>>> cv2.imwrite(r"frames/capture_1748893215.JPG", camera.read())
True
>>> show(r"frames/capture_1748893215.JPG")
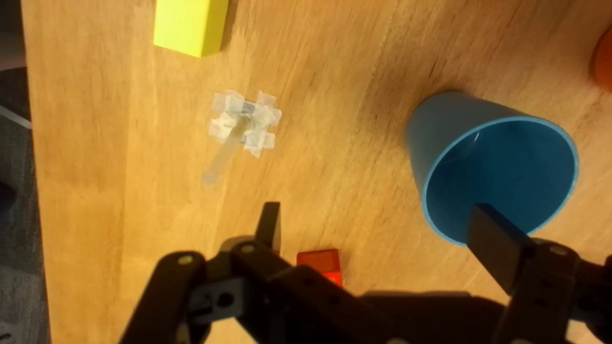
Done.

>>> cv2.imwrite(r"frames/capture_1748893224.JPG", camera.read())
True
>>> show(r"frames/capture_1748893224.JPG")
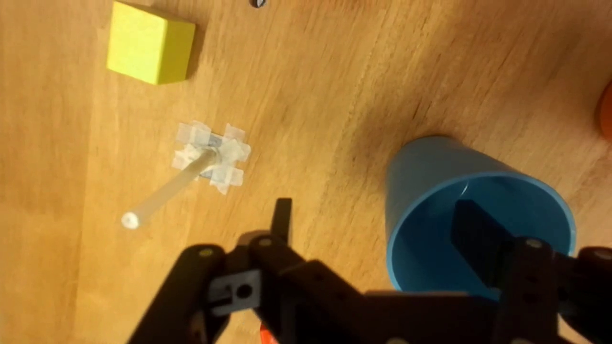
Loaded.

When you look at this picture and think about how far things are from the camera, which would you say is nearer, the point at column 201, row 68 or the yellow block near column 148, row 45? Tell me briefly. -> the yellow block near column 148, row 45
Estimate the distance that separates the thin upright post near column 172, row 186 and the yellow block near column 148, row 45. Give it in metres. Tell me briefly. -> approx 0.073 m
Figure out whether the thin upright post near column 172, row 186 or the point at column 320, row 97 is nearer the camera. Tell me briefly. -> The thin upright post near column 172, row 186.
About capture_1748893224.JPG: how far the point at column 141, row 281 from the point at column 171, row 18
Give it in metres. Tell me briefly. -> roughly 0.202 m
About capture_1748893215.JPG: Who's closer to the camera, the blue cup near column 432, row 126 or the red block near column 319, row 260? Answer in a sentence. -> That's the blue cup.
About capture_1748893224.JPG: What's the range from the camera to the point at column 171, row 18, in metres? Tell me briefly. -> Around 0.181 m.
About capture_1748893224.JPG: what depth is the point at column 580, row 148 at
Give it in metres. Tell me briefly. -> 0.213 m from the camera.
